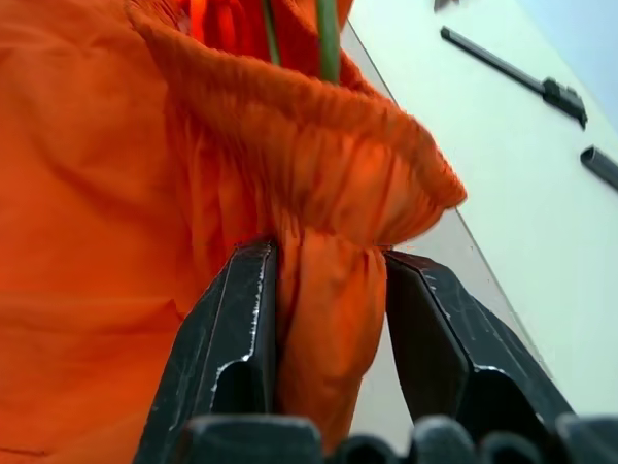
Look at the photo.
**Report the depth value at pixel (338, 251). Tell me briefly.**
73 millimeters.

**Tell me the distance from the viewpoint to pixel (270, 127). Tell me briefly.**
Roughly 76 millimeters.

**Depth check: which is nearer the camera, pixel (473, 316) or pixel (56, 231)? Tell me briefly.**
Pixel (473, 316) is nearer.

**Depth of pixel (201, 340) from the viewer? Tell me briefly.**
Around 61 millimeters.

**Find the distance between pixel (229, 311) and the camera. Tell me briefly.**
I'd estimate 64 millimeters.

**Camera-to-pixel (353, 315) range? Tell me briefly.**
It's 71 millimeters away.

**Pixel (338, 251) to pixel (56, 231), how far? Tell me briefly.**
About 155 millimeters apart.

